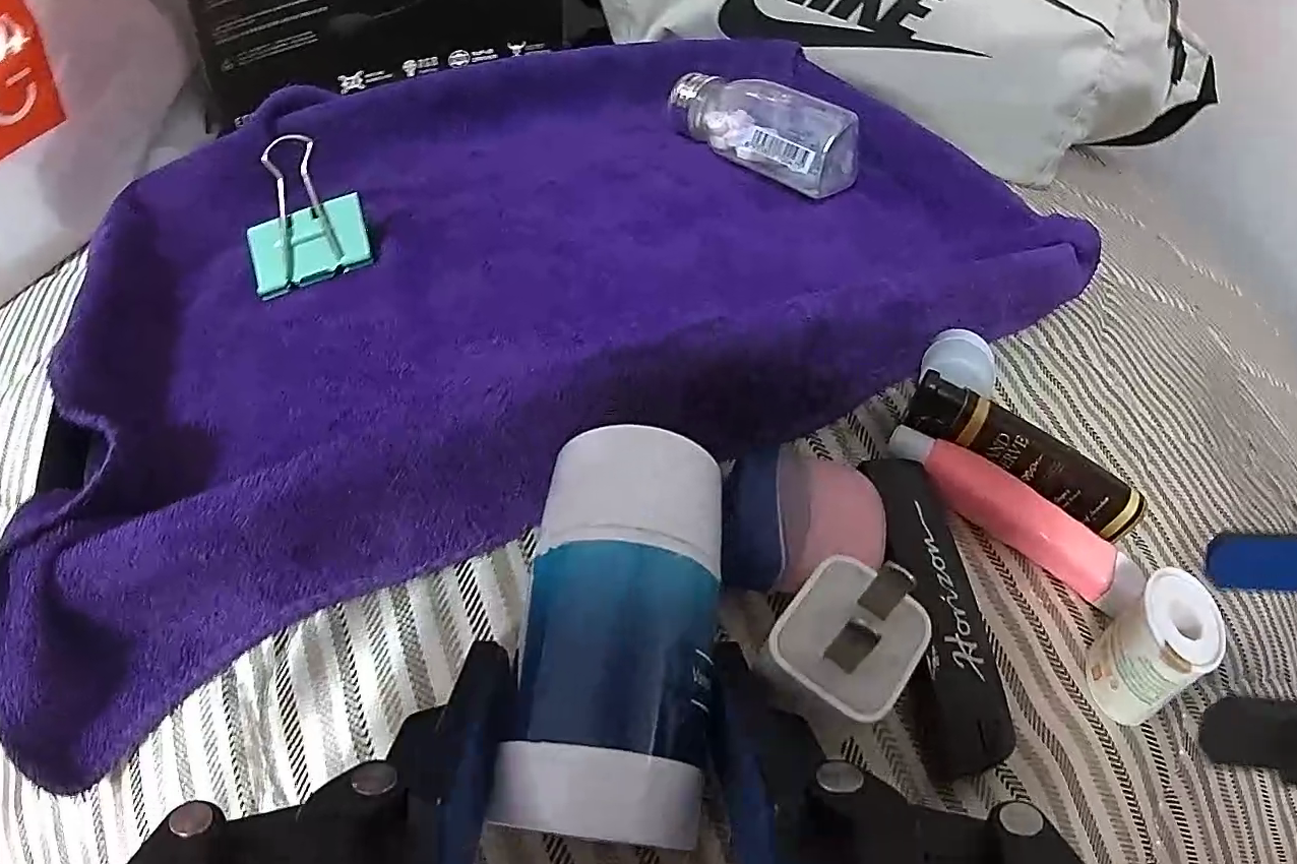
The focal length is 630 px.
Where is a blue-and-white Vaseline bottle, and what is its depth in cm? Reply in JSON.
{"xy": [615, 678], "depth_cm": 9.3}
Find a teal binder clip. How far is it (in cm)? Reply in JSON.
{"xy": [305, 247], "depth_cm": 18.1}
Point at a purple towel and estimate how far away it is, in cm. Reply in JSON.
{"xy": [588, 243], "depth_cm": 19.7}
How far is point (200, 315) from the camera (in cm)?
18.2
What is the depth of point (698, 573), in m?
0.107
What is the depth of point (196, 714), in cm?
11.6
